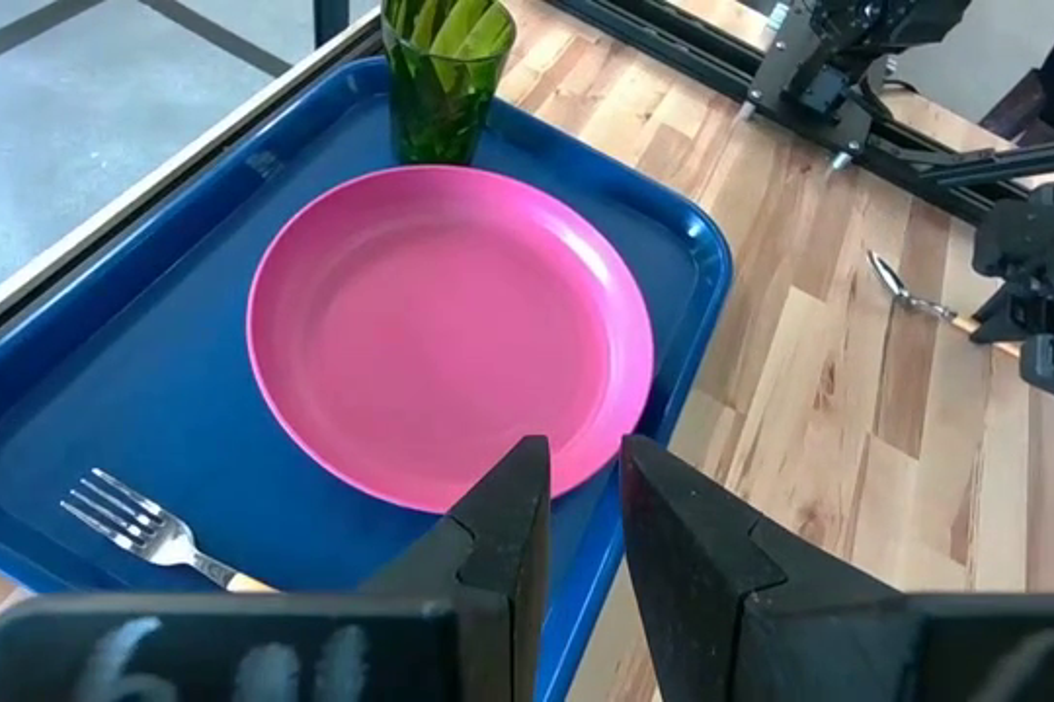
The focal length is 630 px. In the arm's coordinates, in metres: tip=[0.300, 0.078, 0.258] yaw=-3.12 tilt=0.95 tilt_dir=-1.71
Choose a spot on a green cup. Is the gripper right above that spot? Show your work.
Green cup: pixel (447, 38)
Spot straight below the gripper: (447, 667)
Gap right in the picture ≈ -0.037 m
Gap up in the picture ≈ 0.395 m
Picture right, in the arm's axes = (cos(yaw), sin(yaw)) = (cos(-3.12), sin(-3.12)) = (-1.000, -0.022)
Picture up, in the arm's axes = (-sin(yaw), cos(yaw)) = (0.022, -1.000)
Move = gap right × picture right + gap up × picture up = -0.037 × (-1.000, -0.022) + 0.395 × (0.022, -1.000) = (0.046, -0.394) m
New position = tip + move = (0.300, 0.078) + (0.046, -0.394) = (0.346, -0.316) m
Distance to move = √(0.046² + (-0.394)²) = 0.397 m
Lined up (within 0.02 m)? 0.397 ≥ 0.02, so no
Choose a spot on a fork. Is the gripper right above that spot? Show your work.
Fork: pixel (149, 533)
Spot straight below the gripper: (447, 667)
Gap right in the picture ≈ -0.160 m
Gap up in the picture ≈ 0.057 m
Picture right, in the arm's axes = (cos(yaw), sin(yaw)) = (cos(-3.12), sin(-3.12)) = (-1.000, -0.022)
Picture up, in the arm's axes = (-sin(yaw), cos(yaw)) = (0.022, -1.000)
Move = gap right × picture right + gap up × picture up = -0.160 × (-1.000, -0.022) + 0.057 × (0.022, -1.000) = (0.161, -0.053) m
New position = tip + move = (0.300, 0.078) + (0.161, -0.053) = (0.461, 0.025) m
Distance to move = √(0.161² + (-0.053)²) = 0.169 m
Lined up (within 0.02 m)? 0.169 ≥ 0.02, so no
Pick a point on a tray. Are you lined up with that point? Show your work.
Tray: pixel (110, 389)
Spot straight below the gripper: (447, 667)
Gap right in the picture ≈ -0.204 m
Gap up in the picture ≈ 0.137 m
Picture right, in the arm's axes = (cos(yaw), sin(yaw)) = (cos(-3.12), sin(-3.12)) = (-1.000, -0.022)
Picture up, in the arm's axes = (-sin(yaw), cos(yaw)) = (0.022, -1.000)
Move = gap right × picture right + gap up × picture up = -0.204 × (-1.000, -0.022) + 0.137 × (0.022, -1.000) = (0.207, -0.133) m
New position = tip + move = (0.300, 0.078) + (0.207, -0.133) = (0.507, -0.055) m
Distance to move = √(0.207² + (-0.133)²) = 0.246 m
Lined up (within 0.02 m)? 0.246 ≥ 0.02, so no
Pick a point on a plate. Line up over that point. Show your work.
Plate: pixel (447, 320)
Spot straight below the gripper: (447, 667)
Gap right in the picture ≈ -0.016 m
Gap up in the picture ≈ 0.208 m
Picture right, in the arm's axes = (cos(yaw), sin(yaw)) = (cos(-3.12), sin(-3.12)) = (-1.000, -0.022)
Picture up, in the arm's axes = (-sin(yaw), cos(yaw)) = (0.022, -1.000)
Move = gap right × picture right + gap up × picture up = -0.016 × (-1.000, -0.022) + 0.208 × (0.022, -1.000) = (0.021, -0.208) m
New position = tip + move = (0.300, 0.078) + (0.021, -0.208) = (0.321, -0.130) m
Distance to move = √(0.021² + (-0.208)²) = 0.209 m
Lined up to begin with (within 0.02 m)? 0.209 ≥ 0.02, so no
